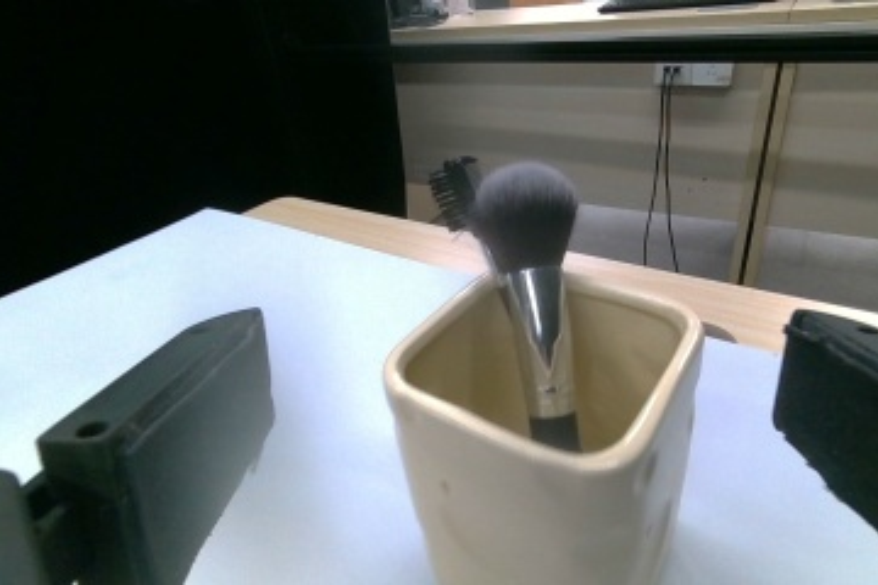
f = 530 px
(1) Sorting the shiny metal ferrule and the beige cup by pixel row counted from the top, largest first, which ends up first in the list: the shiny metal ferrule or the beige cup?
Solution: the beige cup
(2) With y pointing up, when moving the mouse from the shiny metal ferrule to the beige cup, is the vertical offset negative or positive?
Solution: negative
